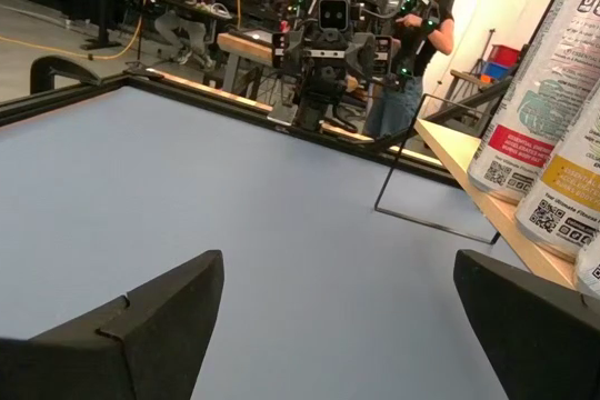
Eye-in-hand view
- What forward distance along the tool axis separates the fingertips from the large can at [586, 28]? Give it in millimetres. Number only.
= 150
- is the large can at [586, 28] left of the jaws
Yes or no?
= No
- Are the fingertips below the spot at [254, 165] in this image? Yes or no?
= Yes
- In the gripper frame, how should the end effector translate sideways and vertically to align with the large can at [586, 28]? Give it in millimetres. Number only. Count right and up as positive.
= 163, 83
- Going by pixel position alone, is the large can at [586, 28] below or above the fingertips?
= Above
